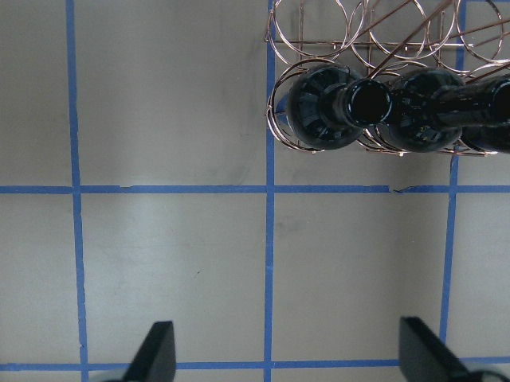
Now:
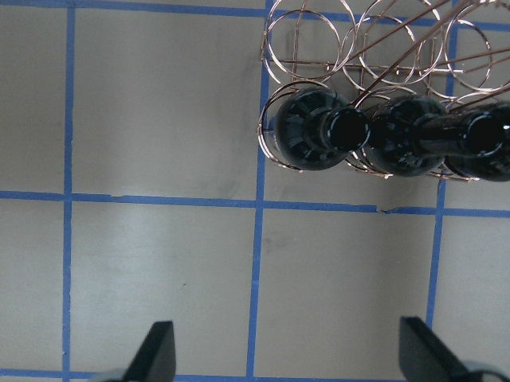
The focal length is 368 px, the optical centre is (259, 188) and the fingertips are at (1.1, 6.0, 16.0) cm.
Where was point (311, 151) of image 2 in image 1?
[326, 129]
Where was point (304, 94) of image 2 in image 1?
[315, 71]
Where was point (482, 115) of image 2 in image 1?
[507, 82]
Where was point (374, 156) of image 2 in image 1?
[390, 133]
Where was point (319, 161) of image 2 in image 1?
[334, 140]
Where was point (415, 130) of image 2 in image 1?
[433, 103]
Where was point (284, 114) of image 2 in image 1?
[296, 94]
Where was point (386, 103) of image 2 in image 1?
[399, 79]
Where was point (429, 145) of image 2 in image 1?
[447, 117]
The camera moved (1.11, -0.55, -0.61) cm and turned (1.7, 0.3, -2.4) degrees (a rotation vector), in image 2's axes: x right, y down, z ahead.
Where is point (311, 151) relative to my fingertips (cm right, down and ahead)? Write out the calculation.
Same point in image 1: (326, 129)
Lens distortion: small
With the camera's turn undone = (326, 129) rotated by (-1.7, -0.3, 2.4) degrees = (326, 143)
Parallax in x = 326 - 311 = 15 px
Pixels from centre = 326 - 259 = 67 px
Depth = (focal length × move right - pixels from centre × move ahead) / parallax = (368 × 1.11 - 67 × (-0.61)) / 15 = (408.48 - (-40.87)) / 15 = 449.35 / 15 = 30.0 cm
Right of the camera = (x - centre x) × depth / focal length = (311 - 259) × 30.0 / 368 = 4.2 cm
Down from the camera = (y - centre y) × depth / focal length = (151 - 188) × 30.0 / 368 = -3.0 cm
Offset = (right, down, depth) - fingertips = (4.2, -3.0, 30.0) - (1.1, 6.0, 16.0) = (3.1, -9.0, 14.0) cm
Between the fingers? no
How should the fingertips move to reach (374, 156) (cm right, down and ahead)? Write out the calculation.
Same point in image 1: (390, 133)
Lens distortion: small
With the camera's turn undone = (390, 133) rotated by (-1.7, -0.3, 2.4) degrees = (389, 150)
Parallax in x = 389 - 374 = 15 px
Pixels from centre = 389 - 259 = 130 px
Depth = (focal length × move right - pixels from centre × move ahead) / parallax = (368 × 1.11 - 130 × (-0.61)) / 15 = (408.48 - (-79.3)) / 15 = 487.78 / 15 = 32.5 cm
Right of the camera = (x - centre x) × depth / focal length = (374 - 259) × 32.5 / 368 = 10.2 cm
Down from the camera = (y - centre y) × depth / focal length = (156 - 188) × 32.5 / 368 = -2.8 cm
Offset = (right, down, depth) - fingertips = (10.2, -2.8, 32.5) - (1.1, 6.0, 16.0) = (9.1, -8.8, 16.5) cm
Between the fingers? no
